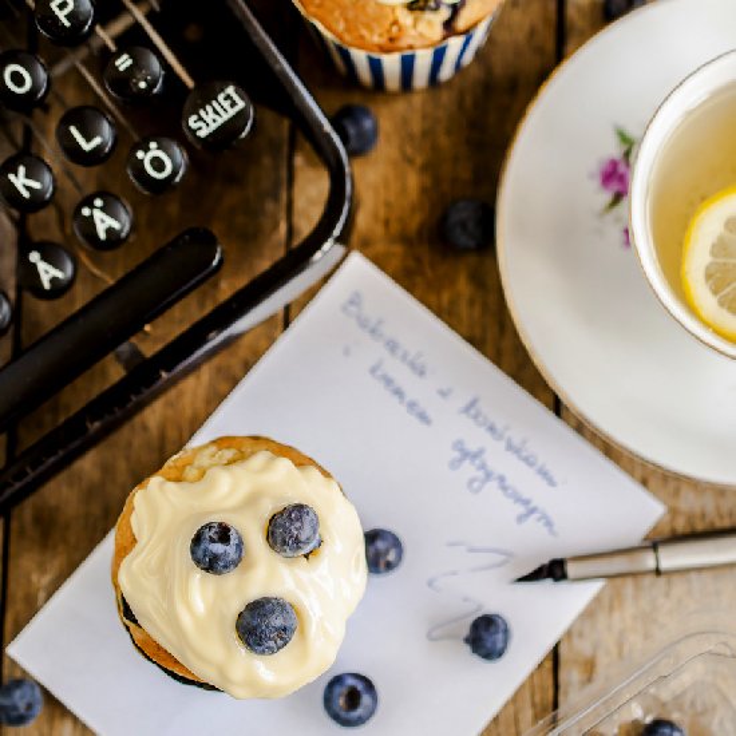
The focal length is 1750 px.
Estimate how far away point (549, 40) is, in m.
0.51
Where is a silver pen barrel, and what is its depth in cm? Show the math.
Pixel: (612, 564)
Opposite edges: (565, 569), (656, 558)
Size in the image = √((656 − 565)² + (569 − 558)²) = 92 px
Actual size ≈ 2.6 cm
Distance from the camera = focal length × actual size ÷ size in the image = 1750 × 2.6 ÷ 92 = 49.5 cm
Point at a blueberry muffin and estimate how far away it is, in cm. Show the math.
Pixel: (238, 566)
Opposite edges: (222, 438), (257, 695)
Size in the image = √((257 − 222)² + (695 − 438)²) = 259 px
Actual size ≈ 6.5 cm
Distance from the camera = focal length × actual size ÷ size in the image = 1750 × 6.5 ÷ 259 = 43.9 cm
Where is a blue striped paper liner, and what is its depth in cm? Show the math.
Pixel: (402, 60)
Opposite edges: (332, 60), (474, 55)
Size in the image = √((474 − 332)² + (60 − 55)²) = 142 px
Actual size ≈ 3.9 cm
Distance from the camera = focal length × actual size ÷ size in the image = 1750 × 3.9 ÷ 142 = 48.1 cm
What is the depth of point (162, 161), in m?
0.46
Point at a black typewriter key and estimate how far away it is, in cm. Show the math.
Pixel: (217, 114)
Opposite edges: (182, 125), (252, 105)
Size in the image = √((252 − 182)² + (125 − 105)²) = 73 px
Actual size ≈ 1.9 cm
Distance from the camera = focal length × actual size ÷ size in the image = 1750 × 1.9 ÷ 73 = 45.5 cm
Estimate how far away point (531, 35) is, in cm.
51.2
